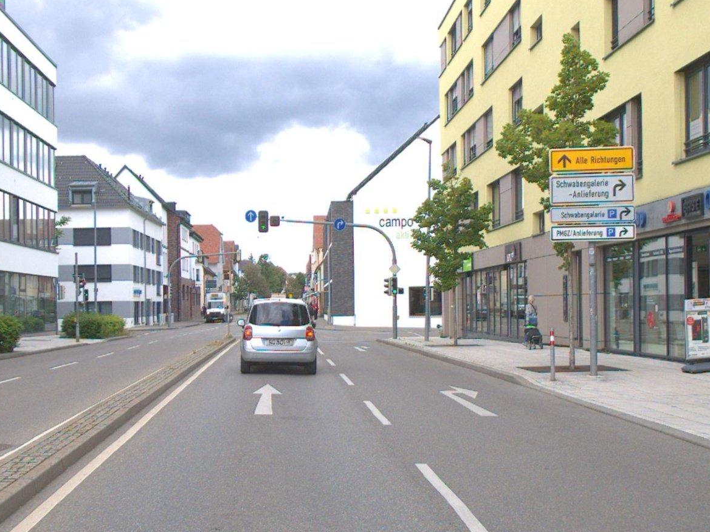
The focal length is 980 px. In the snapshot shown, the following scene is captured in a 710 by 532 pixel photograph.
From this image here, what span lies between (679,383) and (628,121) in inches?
337

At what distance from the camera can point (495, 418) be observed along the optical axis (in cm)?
1375

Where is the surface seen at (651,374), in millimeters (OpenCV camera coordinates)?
(6198, 2164, 20818)

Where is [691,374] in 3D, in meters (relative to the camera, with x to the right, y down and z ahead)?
(6.52, 2.02, 19.35)

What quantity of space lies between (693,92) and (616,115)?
13.5 feet

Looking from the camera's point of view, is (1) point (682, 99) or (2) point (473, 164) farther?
(2) point (473, 164)

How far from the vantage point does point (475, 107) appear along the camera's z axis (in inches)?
1775

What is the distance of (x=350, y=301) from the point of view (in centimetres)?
7855

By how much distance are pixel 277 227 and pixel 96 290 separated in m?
32.2

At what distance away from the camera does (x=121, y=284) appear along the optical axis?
250 ft

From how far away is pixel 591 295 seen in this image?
92.1 ft

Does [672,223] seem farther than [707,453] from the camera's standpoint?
Yes

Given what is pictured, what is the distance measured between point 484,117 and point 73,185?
4565cm

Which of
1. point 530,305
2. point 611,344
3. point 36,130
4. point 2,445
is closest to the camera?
point 2,445

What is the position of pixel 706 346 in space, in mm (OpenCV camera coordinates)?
(6829, 1505, 19464)

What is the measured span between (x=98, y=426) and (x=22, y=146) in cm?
4393

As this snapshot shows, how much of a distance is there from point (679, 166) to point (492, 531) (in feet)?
55.0

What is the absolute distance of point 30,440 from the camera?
10654mm

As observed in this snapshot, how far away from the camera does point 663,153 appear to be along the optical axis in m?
22.8

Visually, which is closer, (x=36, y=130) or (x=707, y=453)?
(x=707, y=453)

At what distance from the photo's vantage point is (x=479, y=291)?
45834mm

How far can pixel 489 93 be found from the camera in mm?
41986

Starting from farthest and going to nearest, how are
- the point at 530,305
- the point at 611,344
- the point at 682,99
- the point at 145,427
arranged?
1. the point at 530,305
2. the point at 611,344
3. the point at 682,99
4. the point at 145,427
